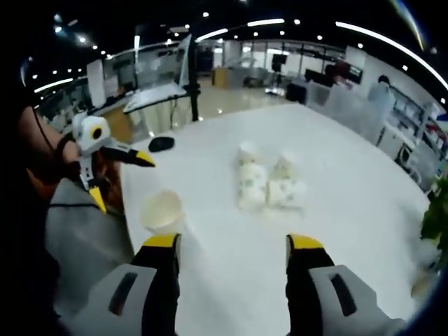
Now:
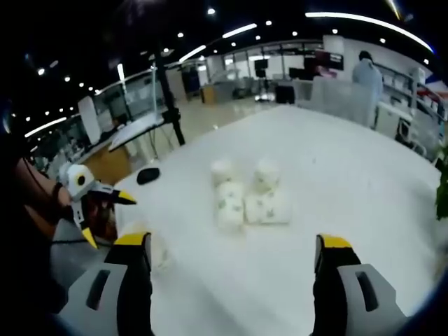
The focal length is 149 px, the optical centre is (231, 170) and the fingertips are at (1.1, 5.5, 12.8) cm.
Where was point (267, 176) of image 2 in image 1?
[290, 165]
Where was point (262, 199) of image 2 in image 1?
[284, 184]
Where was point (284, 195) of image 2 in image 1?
[303, 185]
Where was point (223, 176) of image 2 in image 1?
[249, 156]
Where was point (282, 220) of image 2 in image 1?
[298, 206]
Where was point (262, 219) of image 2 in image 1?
[282, 202]
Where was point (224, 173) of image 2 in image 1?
[250, 154]
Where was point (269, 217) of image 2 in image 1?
[289, 201]
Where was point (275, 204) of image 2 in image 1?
[296, 191]
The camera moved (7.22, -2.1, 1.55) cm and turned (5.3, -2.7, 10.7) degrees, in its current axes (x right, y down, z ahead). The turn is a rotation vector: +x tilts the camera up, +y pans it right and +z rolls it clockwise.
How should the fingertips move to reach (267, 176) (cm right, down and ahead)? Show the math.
Match in image 1: (290, 165)
Lens distortion: too large to triangulate
Depth ≈ 29.2 cm
Right of the camera = (x − centre x) × depth / focal length = (267 − 231) × 29.2 / 149 = 7.1 cm
Down from the camera = (y − centre y) × depth / focal length = (176 − 170) × 29.2 / 149 = 1.2 cm
Offset = (right, down, depth) − fingertips = (7.1, 1.2, 29.2) − (1.1, 5.5, 12.8) = (6.0, -4.3, 16.4) cm
Between the fingers? no
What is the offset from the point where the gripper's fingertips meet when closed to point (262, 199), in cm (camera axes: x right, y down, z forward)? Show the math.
Match in image 1: (284, 184)
Lens distortion: too large to triangulate
Depth ≈ 26.4 cm
Right of the camera = (x − centre x) × depth / focal length = (262 − 231) × 26.4 / 149 = 5.5 cm
Down from the camera = (y − centre y) × depth / focal length = (199 − 170) × 26.4 / 149 = 5.1 cm
Offset = (right, down, depth) − fingertips = (5.5, 5.1, 26.4) − (1.1, 5.5, 12.8) = (4.4, -0.4, 13.6) cm
Between the fingers? no
